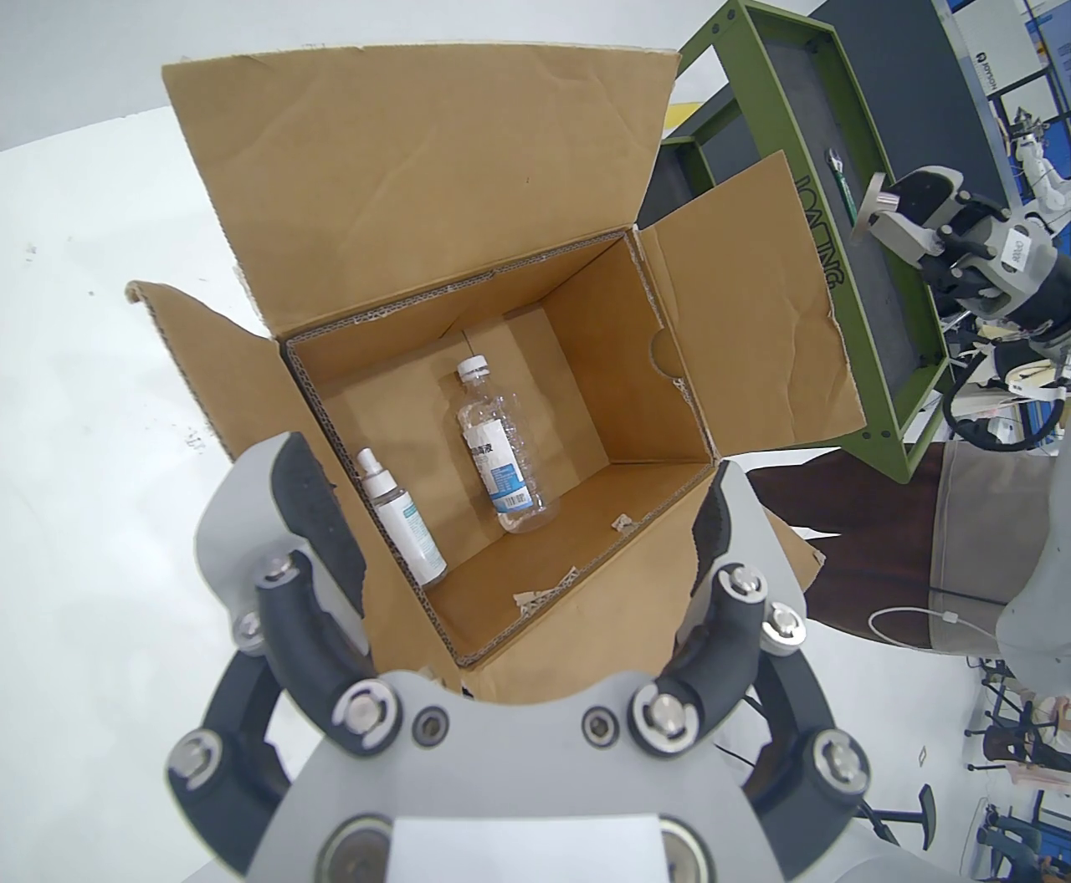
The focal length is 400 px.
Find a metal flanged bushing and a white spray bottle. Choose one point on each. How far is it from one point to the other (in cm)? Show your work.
Metal flanged bushing: at (878, 201), depth ≈ 29.1 cm
White spray bottle: at (402, 520), depth ≈ 35.7 cm
Gap across the image ≈ 46.6 cm
Depth gap = 35.7 - 29.1 = 6.6 cm
Distance = √(gap across the image² + depth gap²) = √(46.6² + 6.6²) = 47.1 cm
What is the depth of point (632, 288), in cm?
36.9
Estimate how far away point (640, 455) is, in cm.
46.5
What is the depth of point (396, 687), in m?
0.062
